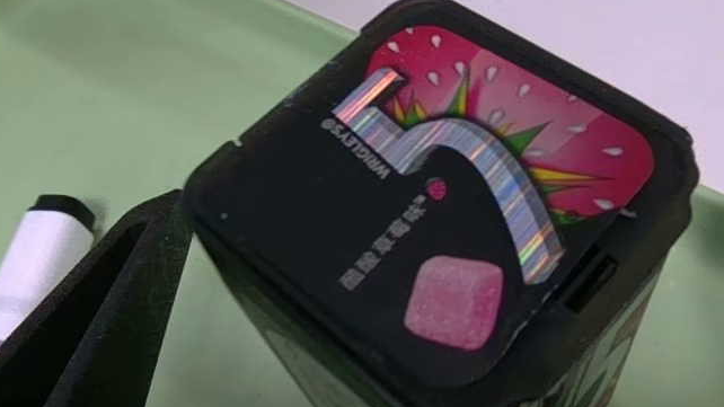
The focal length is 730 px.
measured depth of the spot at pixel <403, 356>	69 millimeters
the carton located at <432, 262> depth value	74 millimeters
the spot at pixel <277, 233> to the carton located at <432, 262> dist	17 millimeters
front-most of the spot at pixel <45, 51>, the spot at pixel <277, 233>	the spot at pixel <277, 233>
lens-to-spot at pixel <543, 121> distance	80 millimeters
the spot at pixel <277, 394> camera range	152 millimeters
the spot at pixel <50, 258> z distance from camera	162 millimeters
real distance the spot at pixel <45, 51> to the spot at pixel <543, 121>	184 millimeters
